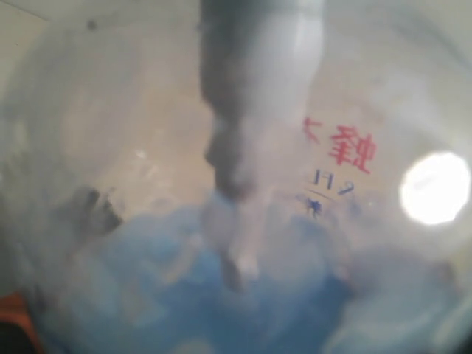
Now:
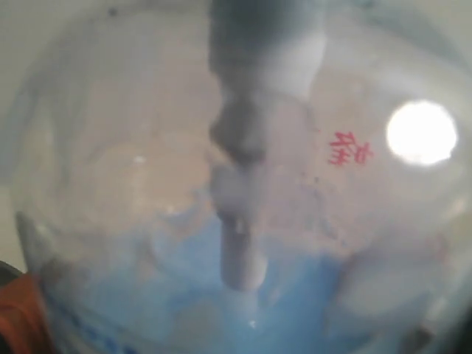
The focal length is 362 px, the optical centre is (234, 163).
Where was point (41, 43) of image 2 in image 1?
out of view
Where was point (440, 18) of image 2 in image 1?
out of view
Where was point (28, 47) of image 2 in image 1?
out of view
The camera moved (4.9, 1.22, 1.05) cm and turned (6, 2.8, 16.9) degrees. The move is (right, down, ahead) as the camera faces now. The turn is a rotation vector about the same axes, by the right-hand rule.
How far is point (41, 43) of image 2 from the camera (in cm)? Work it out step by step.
Match in image 1: out of view, so can't triangulate
Estimated depth ≈ 40.1 cm
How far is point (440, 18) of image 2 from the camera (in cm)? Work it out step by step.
Match in image 1: out of view, so can't triangulate
Estimated depth ≈ 33.8 cm
